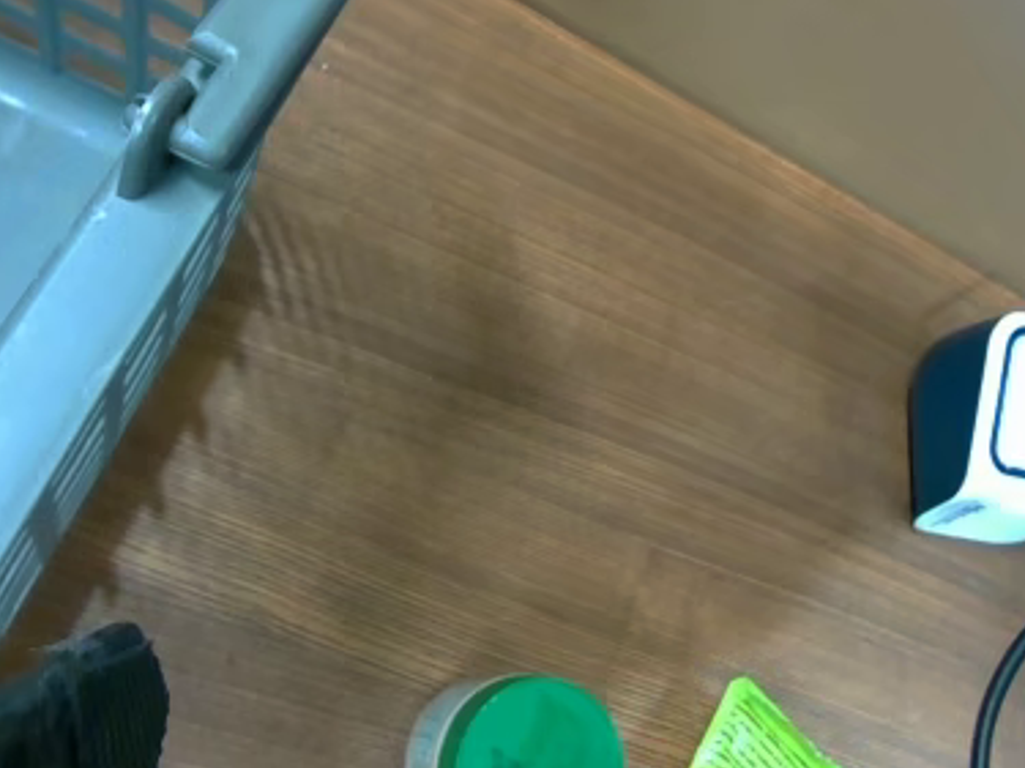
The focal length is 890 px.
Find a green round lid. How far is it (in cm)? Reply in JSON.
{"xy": [531, 766], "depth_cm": 31.9}
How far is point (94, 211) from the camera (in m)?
0.139
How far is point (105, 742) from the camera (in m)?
0.085
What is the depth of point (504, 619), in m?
0.416
